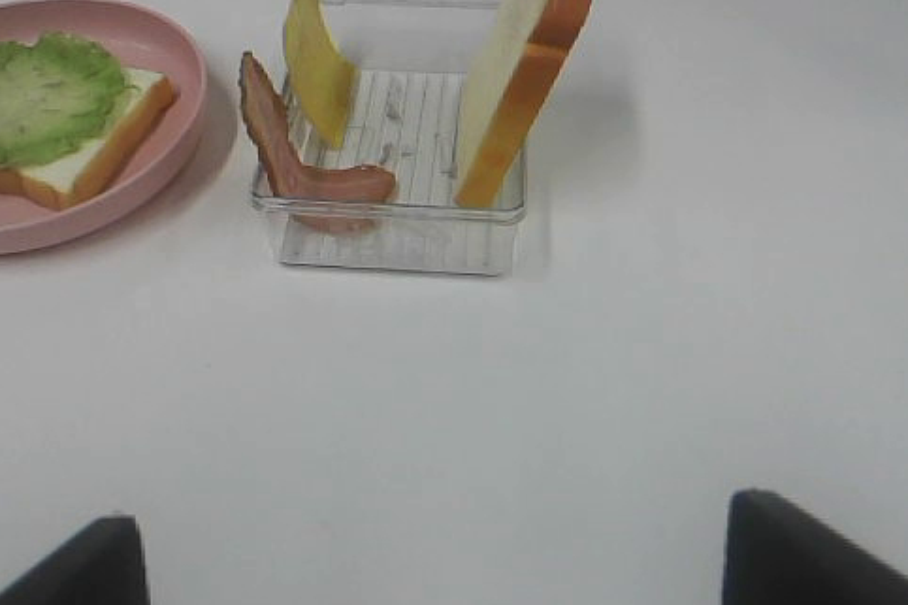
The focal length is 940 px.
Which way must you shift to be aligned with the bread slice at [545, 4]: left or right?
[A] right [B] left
[A] right
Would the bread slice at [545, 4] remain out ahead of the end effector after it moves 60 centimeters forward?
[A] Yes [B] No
[B] No
